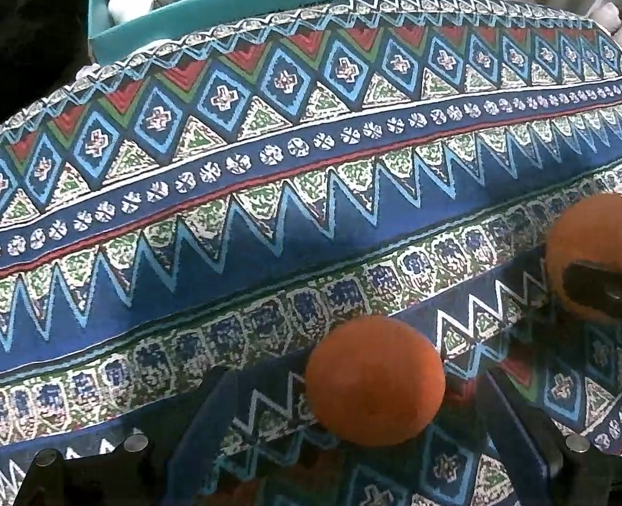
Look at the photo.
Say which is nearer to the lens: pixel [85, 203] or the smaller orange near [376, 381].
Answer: smaller orange near [376, 381]
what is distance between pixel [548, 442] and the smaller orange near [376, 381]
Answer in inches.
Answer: 2.1
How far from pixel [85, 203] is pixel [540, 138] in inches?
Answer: 10.7
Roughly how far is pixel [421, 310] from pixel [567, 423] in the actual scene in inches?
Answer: 3.9
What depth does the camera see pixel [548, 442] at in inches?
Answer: 2.3
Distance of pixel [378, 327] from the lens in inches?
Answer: 4.4
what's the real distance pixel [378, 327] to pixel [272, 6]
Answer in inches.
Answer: 12.5
